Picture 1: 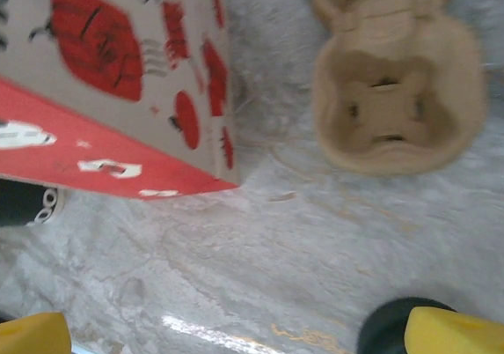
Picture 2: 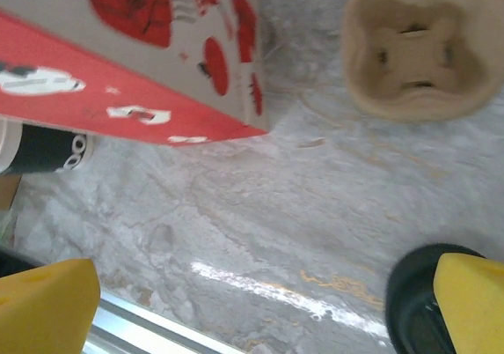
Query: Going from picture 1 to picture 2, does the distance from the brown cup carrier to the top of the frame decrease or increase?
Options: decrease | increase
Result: decrease
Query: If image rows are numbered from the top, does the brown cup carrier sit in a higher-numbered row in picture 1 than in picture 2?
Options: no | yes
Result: yes
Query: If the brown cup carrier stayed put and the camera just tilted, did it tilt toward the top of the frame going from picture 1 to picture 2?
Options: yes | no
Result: no
